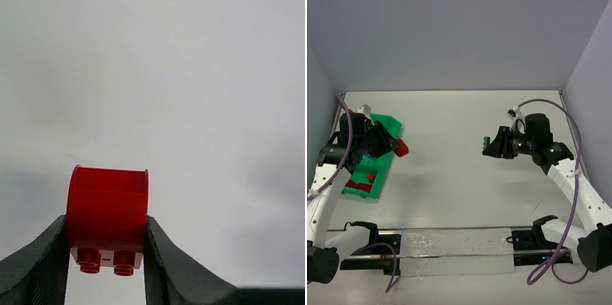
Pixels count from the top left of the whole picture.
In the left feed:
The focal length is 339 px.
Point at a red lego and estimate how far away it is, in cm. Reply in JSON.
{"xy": [107, 212], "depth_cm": 12.9}
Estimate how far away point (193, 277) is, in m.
0.083
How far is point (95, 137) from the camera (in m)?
0.379
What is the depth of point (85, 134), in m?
0.371
